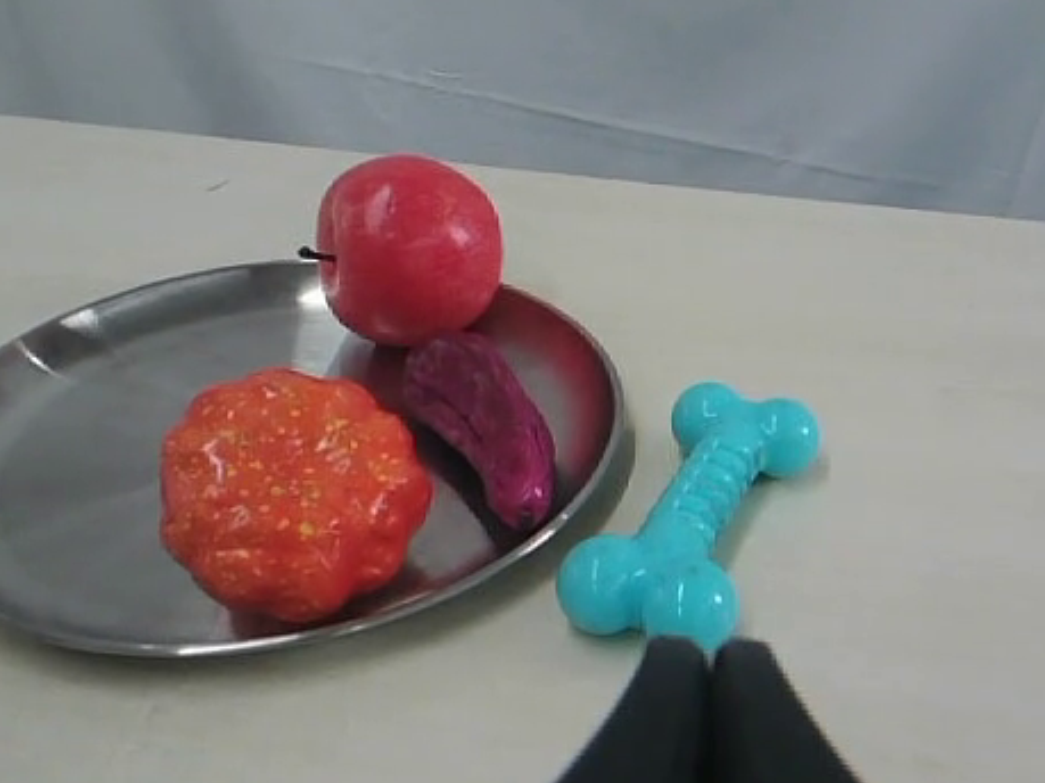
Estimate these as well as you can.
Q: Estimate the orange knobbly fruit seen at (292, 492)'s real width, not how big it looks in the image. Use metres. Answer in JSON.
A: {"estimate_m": 0.080}
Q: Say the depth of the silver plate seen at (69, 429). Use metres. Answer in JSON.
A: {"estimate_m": 0.439}
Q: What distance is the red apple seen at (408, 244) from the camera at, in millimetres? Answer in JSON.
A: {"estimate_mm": 461}
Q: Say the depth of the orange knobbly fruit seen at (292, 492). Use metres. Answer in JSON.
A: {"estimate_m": 0.336}
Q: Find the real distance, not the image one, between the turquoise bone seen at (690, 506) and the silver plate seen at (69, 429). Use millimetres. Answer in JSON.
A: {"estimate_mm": 249}
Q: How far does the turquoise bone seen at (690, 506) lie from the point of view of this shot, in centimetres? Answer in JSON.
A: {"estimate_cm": 38.3}
